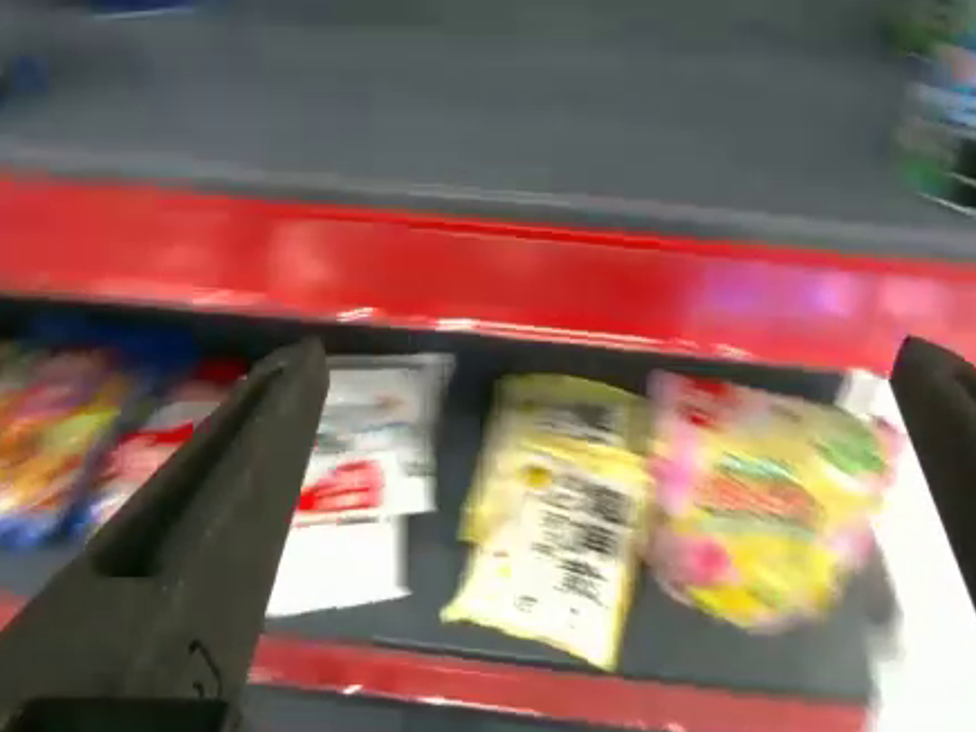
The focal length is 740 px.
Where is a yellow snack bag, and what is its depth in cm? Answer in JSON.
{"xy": [548, 580], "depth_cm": 58.6}
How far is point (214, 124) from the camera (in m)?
0.281
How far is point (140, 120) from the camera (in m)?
0.282
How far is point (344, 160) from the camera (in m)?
0.265
